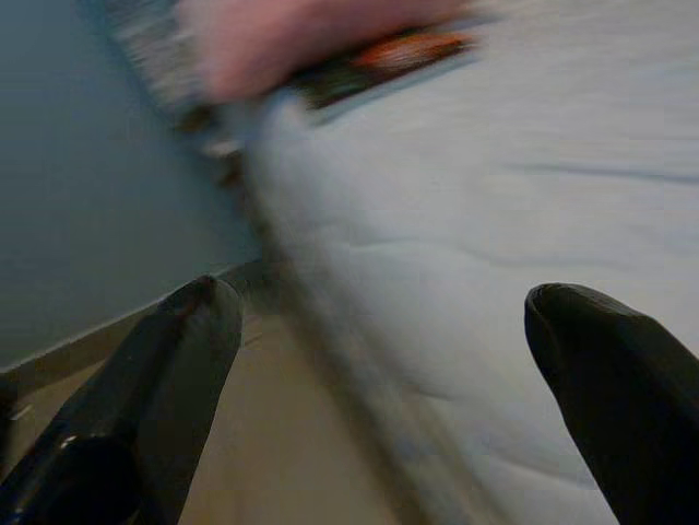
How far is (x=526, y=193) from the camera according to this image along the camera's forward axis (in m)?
0.296

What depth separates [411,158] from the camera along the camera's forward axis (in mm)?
393

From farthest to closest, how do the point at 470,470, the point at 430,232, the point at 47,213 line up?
the point at 47,213, the point at 430,232, the point at 470,470

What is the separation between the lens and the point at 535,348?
0.100 metres

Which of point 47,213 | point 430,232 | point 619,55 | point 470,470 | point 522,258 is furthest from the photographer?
point 47,213

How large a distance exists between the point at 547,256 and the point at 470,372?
0.266ft

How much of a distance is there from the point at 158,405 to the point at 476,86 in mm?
470

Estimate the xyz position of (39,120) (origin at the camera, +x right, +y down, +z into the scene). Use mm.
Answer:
(-592, -270, 856)

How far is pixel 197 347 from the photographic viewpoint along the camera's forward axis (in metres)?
0.077

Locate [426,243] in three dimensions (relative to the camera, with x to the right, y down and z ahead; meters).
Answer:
(0.054, -0.012, 0.304)

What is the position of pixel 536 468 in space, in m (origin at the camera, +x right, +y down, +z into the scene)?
(0.078, 0.085, 0.182)

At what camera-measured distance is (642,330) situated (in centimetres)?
7.2

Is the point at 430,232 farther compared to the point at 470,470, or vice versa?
the point at 430,232

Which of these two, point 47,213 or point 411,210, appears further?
point 47,213

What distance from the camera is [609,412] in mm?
75

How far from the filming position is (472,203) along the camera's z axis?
1.022ft

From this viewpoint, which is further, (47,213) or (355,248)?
(47,213)

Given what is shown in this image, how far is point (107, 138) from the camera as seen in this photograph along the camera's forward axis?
90.4 cm

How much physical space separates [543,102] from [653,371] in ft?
1.218

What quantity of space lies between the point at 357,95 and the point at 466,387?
0.400 m

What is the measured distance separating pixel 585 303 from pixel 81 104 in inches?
39.95

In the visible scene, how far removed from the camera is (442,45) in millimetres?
560

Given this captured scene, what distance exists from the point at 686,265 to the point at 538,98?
0.230 meters
